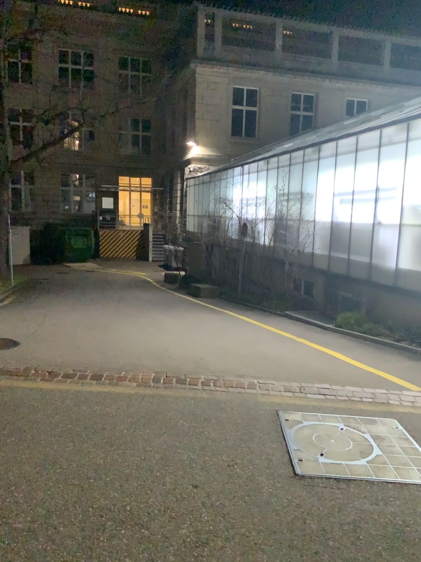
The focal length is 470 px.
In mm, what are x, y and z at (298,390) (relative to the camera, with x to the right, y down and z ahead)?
(907, 1186, 4766)

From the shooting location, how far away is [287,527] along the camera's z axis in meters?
2.65

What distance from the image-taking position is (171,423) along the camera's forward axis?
12.8 feet

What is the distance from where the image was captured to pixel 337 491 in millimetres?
3016

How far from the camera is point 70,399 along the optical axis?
13.9 feet

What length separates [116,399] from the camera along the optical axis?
4316 mm

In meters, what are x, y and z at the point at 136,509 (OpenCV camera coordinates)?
(-0.43, 1.37, 2.72)

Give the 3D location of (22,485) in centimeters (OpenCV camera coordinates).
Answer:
(-116, 130, 289)

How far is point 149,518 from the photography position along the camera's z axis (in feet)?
8.70

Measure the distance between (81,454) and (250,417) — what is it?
151 cm

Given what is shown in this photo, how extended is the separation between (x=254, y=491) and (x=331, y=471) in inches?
24.6

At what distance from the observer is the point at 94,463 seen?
10.5 ft

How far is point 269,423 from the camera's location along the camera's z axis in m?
4.00

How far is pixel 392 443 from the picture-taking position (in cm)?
373
